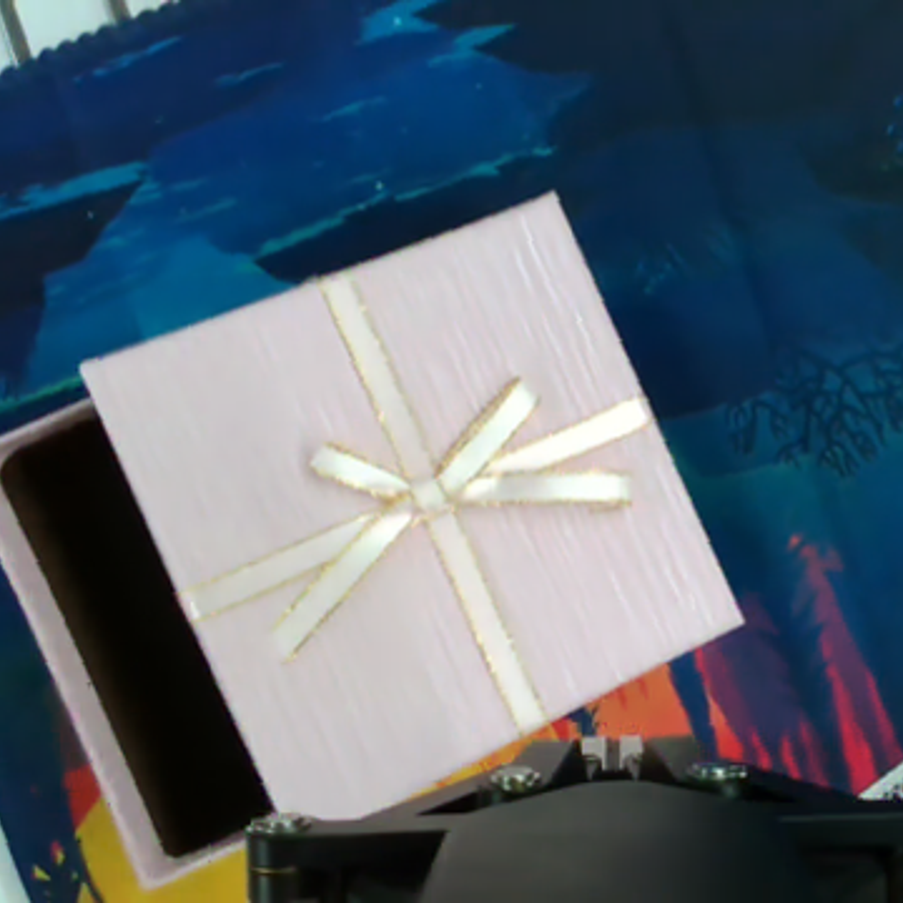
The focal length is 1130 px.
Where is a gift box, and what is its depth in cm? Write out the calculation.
Position in the image: (73, 593)
Edge pixels: (52, 666), (642, 406)
Size in the image = √((642 − 52)² + (666 − 406)²) = 645 px
True size ≈ 20.1 cm
Distance = focal length × true size / size in the image = 1130 × 20.1 / 645 = 35.2 cm
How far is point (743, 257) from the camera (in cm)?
41.3
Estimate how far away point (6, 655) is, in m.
0.423
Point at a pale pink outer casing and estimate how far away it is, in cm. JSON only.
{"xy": [410, 490], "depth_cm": 33.6}
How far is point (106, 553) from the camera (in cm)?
36.6
